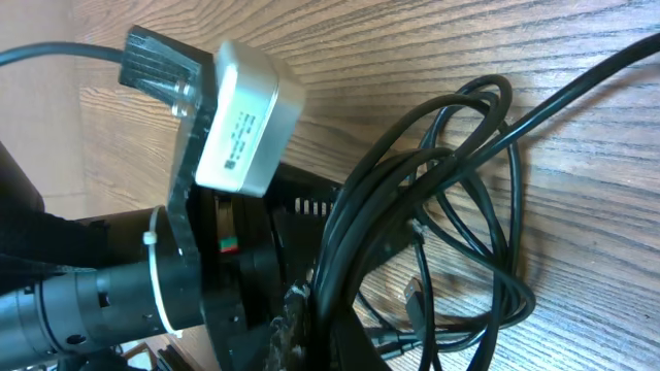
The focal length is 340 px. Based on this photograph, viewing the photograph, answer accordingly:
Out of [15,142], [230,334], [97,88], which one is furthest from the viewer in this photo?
[15,142]

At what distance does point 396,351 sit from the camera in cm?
21.9

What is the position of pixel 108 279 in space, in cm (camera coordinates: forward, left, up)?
(12.5, 8.3, -3.6)

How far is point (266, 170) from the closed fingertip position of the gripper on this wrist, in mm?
45

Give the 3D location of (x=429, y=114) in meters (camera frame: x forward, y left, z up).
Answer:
(0.194, -0.059, 0.040)

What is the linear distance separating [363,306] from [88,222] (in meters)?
0.179

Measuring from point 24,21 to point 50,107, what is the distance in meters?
0.156

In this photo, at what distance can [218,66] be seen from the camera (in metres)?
0.098

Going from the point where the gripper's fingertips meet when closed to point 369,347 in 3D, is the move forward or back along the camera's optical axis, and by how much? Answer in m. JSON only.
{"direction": "back", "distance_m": 0.032}

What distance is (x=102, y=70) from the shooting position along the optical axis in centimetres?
56.7

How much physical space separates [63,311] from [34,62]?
0.745 meters

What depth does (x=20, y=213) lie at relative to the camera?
0.105 m

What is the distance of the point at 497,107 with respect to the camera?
137 millimetres

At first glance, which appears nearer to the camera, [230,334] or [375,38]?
[230,334]

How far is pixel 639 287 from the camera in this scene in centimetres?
14.2

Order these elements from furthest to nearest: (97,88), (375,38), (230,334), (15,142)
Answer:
(15,142), (97,88), (375,38), (230,334)

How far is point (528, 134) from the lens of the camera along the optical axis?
0.162 meters

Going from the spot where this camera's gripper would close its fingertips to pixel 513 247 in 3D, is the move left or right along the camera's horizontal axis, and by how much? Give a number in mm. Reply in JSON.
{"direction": "right", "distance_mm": 93}

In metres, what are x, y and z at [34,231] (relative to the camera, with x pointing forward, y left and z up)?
(0.111, 0.098, -0.016)

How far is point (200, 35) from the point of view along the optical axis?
0.347 meters

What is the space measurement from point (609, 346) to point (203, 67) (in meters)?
0.205

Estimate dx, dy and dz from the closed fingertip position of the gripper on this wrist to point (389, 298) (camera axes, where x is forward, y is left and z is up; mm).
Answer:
(134, -43, -44)

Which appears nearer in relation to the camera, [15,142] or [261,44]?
[261,44]

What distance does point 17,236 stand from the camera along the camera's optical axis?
4.11 inches

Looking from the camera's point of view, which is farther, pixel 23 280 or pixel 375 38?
pixel 375 38

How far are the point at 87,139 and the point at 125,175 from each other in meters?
0.220
